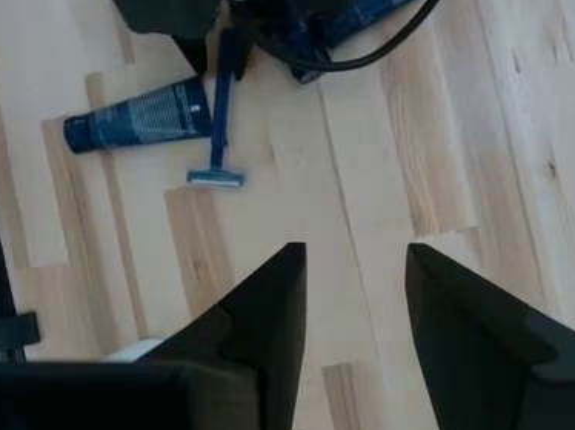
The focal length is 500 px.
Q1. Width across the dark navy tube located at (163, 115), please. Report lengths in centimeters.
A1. Roughly 3.5 centimeters.

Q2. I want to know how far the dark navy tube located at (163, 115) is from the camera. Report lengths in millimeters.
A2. Looks like 365 millimeters.

